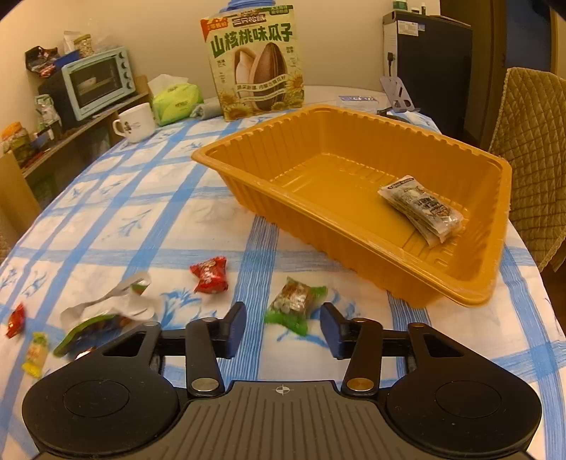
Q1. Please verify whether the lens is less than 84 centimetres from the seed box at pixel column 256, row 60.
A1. yep

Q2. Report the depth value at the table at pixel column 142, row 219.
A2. Roughly 30 centimetres from the viewpoint.

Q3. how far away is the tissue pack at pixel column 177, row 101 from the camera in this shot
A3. Depth: 60 centimetres.

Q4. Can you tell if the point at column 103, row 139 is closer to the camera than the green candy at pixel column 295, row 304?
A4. nope

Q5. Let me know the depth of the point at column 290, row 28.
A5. Roughly 42 centimetres.

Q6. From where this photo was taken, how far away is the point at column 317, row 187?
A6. 30 centimetres, roughly.

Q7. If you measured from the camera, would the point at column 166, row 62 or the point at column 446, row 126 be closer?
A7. Should be the point at column 446, row 126.

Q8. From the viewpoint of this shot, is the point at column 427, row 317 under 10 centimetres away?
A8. nope

